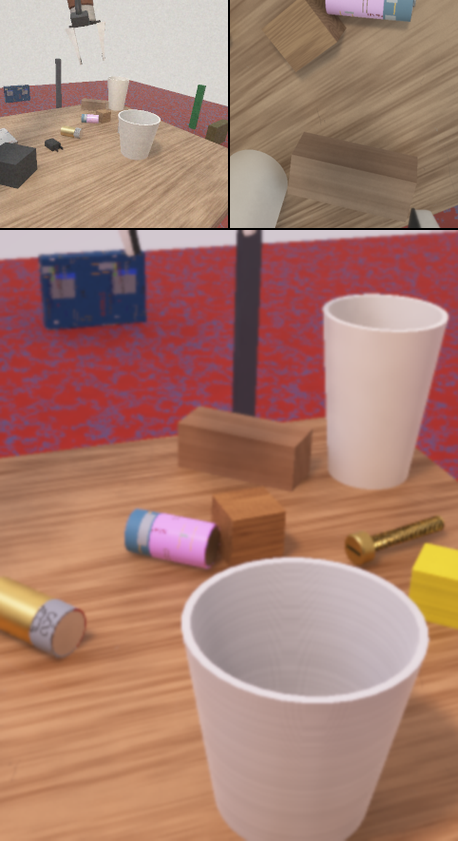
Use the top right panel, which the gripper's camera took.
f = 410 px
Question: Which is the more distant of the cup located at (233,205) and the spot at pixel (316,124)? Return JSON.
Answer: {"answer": "spot at pixel (316,124)"}

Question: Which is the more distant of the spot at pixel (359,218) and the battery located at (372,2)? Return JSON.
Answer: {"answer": "spot at pixel (359,218)"}

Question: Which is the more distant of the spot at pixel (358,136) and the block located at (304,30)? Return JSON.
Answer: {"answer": "spot at pixel (358,136)"}

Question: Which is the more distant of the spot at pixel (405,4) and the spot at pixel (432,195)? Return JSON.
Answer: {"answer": "spot at pixel (432,195)"}

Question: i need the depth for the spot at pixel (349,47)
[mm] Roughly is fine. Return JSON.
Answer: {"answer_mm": 276}

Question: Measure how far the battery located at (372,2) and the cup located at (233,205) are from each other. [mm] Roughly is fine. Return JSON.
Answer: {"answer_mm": 150}

